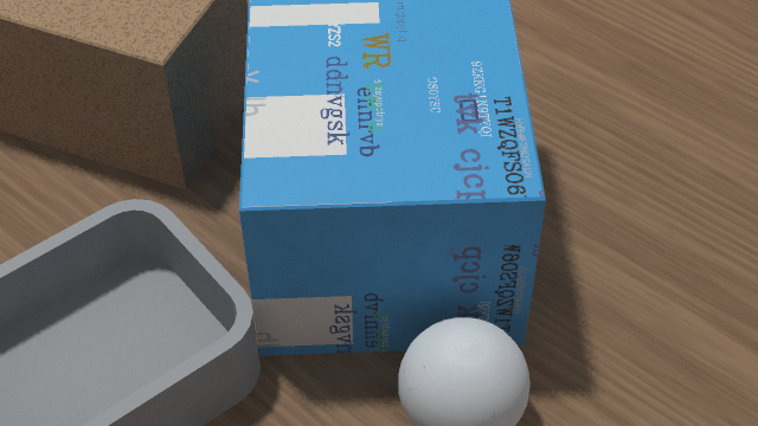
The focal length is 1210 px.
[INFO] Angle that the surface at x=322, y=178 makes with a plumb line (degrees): 90
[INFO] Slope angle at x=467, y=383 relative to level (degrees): 35
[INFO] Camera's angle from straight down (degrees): 41
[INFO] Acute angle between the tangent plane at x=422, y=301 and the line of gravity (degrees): 0
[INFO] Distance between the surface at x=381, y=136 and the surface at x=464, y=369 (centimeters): 7.3
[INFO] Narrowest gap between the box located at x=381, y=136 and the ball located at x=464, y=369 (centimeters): 0.6
